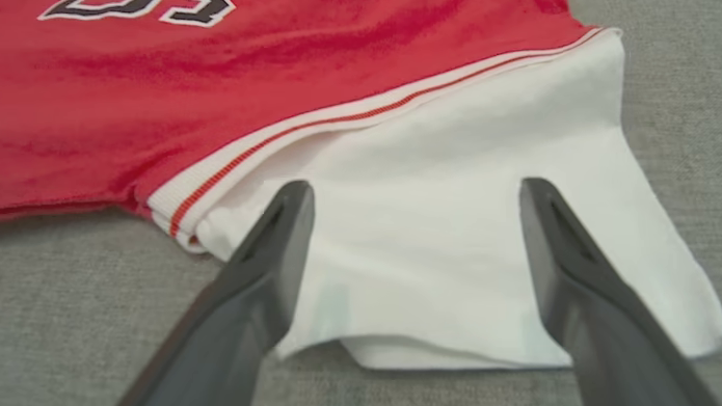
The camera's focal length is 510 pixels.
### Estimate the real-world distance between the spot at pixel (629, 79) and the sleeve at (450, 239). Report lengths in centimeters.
about 10.2 cm

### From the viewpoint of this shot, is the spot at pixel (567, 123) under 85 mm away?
no

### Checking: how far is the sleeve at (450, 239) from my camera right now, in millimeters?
about 147 mm

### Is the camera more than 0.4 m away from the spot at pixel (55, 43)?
no

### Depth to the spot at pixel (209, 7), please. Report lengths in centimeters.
about 20.7 cm

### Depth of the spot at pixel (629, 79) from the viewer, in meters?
about 0.184 m

